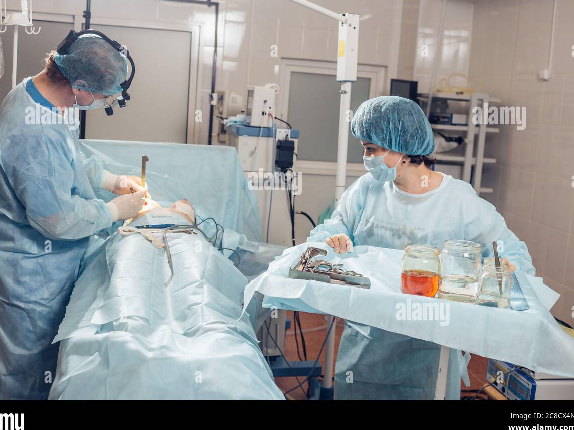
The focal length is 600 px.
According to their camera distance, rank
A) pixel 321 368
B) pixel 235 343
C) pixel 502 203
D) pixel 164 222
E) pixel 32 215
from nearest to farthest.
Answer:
pixel 235 343 → pixel 32 215 → pixel 164 222 → pixel 321 368 → pixel 502 203

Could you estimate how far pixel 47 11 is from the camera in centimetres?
395

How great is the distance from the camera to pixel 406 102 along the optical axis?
1939 mm

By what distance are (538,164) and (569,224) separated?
1.50 feet

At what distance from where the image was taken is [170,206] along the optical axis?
2510 mm

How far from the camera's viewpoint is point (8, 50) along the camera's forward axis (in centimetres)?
398

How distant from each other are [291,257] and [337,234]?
32cm

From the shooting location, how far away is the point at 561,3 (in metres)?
3.43

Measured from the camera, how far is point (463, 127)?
3.93 m

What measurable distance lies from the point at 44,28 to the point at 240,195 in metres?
2.17

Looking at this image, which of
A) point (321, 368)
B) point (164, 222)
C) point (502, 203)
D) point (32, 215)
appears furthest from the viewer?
point (502, 203)

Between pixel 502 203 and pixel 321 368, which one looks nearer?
pixel 321 368

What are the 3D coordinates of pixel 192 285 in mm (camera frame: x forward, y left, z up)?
(1799, 284, -212)

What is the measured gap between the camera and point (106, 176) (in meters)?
2.49

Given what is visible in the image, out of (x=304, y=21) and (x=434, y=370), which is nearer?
(x=434, y=370)

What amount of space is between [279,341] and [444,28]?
2.67 m

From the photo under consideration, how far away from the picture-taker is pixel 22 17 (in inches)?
108

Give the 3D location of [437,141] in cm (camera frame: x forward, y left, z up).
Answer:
(395, -99, 48)

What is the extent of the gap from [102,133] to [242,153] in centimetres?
152

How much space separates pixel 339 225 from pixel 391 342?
44 centimetres

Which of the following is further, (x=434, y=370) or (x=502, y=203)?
(x=502, y=203)

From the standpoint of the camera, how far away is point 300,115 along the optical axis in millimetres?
4608

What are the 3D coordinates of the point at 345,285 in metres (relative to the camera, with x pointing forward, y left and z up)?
(1.48, -0.14, -0.17)
